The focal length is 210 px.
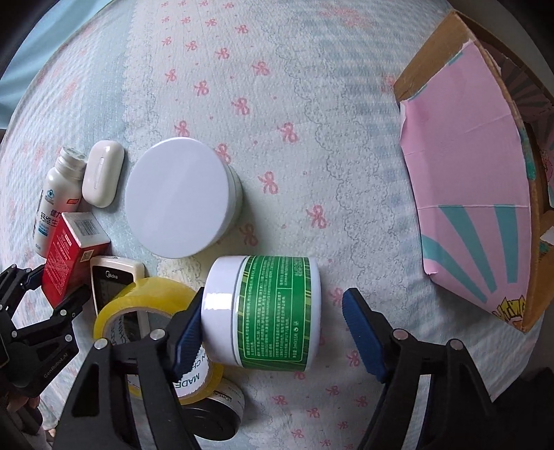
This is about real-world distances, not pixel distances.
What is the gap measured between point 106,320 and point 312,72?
225mm

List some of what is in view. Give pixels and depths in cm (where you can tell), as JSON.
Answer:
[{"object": "round white-lidded tin", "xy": [180, 200], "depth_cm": 10.2}, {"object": "open pink cardboard box", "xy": [474, 193]}, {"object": "small black-capped jar", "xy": [215, 415]}, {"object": "checked bedcover", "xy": [277, 86], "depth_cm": 12.8}, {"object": "green-labelled white jar", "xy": [266, 311], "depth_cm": 8.8}]

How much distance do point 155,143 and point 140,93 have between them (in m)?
0.064

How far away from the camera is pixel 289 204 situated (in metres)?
0.138

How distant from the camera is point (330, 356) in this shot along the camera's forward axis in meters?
0.148

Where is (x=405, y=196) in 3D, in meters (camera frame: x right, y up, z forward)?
(0.095, 0.030, 0.135)

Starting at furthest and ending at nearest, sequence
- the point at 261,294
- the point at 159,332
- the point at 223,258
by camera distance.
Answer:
the point at 223,258 → the point at 261,294 → the point at 159,332

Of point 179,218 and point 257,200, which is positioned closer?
point 179,218

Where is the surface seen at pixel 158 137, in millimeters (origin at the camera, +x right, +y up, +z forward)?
(-93, 78, 135)

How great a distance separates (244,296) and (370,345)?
0.059 metres

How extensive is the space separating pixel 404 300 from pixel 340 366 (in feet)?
0.247

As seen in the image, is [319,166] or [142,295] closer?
[142,295]

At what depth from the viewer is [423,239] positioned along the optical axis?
5.24 inches

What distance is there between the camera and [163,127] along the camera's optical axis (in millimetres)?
134

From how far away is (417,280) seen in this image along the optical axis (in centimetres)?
14.0

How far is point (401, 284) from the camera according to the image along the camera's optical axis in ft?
0.460

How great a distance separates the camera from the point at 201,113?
131 millimetres

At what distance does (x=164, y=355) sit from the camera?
0.212 feet
